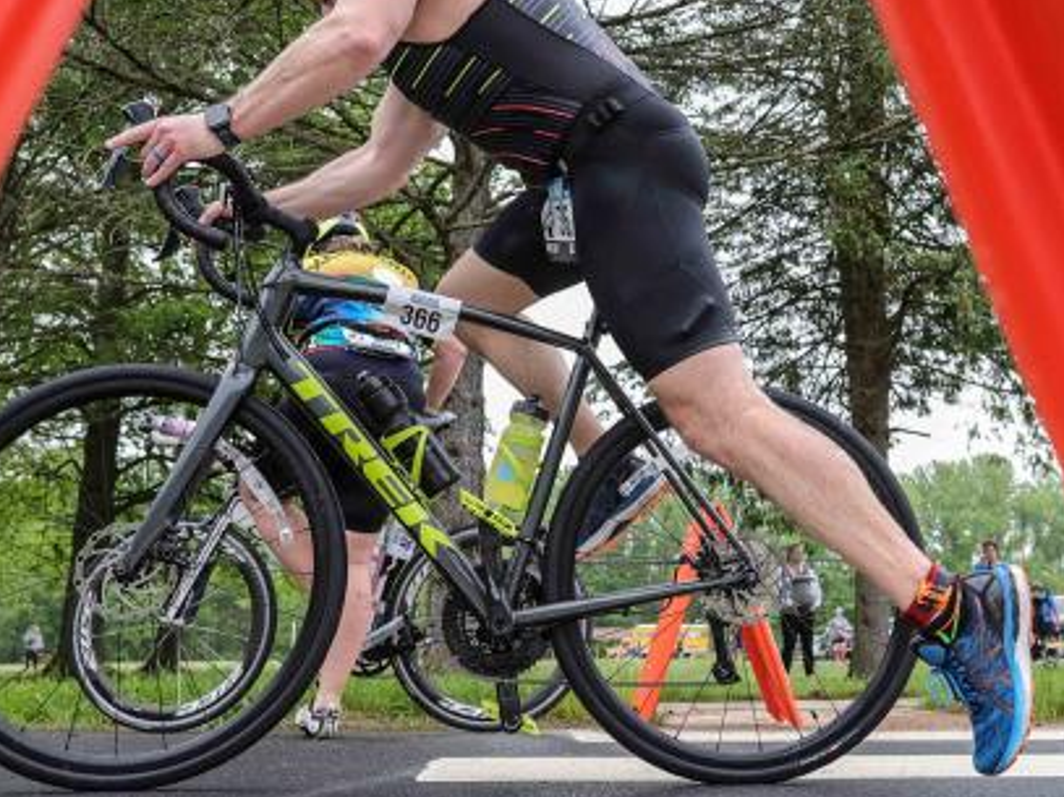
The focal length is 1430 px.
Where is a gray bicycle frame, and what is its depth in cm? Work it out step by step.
Pixel: (445, 555)
Edges: (220, 388), (743, 544)
Span in the image = √((743 - 220)² + (544 - 388)²) = 546 px
True span ≈ 89.8 cm
Distance from the camera = focal length × true span / span in the image = 1430 × 89.8 / 546 = 235.2 cm
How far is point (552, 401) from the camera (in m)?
2.54
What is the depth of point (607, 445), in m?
2.45
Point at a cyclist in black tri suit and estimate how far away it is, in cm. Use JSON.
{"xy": [620, 223], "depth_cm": 216.2}
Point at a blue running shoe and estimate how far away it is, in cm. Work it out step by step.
Pixel: (986, 675)
Edges: (965, 578), (1007, 769)
Span in the image = √((1007 - 965)² + (769 - 578)²) = 196 px
True span ≈ 28.6 cm
Distance from the camera = focal length × true span / span in the image = 1430 × 28.6 / 196 = 208.7 cm
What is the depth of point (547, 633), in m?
2.38
